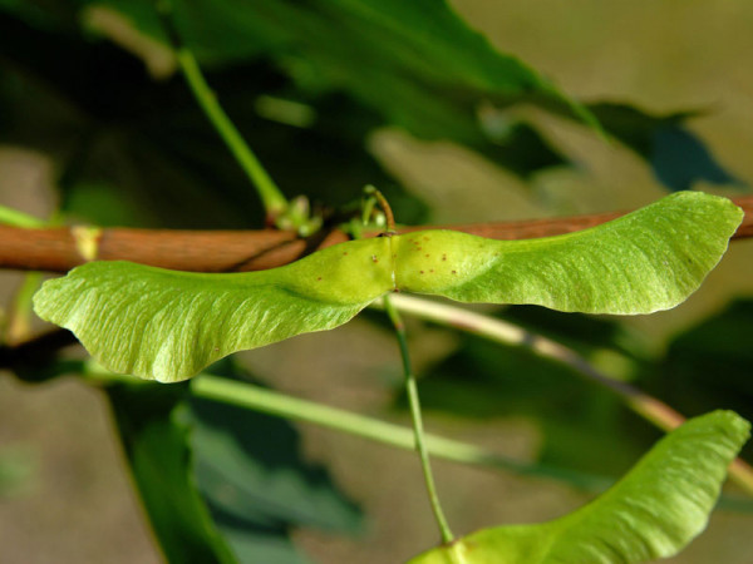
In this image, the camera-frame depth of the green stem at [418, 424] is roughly 6 inches.
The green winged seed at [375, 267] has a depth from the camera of 6 inches.
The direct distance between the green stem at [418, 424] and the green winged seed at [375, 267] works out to 1 inch.
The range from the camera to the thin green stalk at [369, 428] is 8 inches.
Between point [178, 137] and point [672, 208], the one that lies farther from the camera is point [178, 137].
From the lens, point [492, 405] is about 11 inches away.
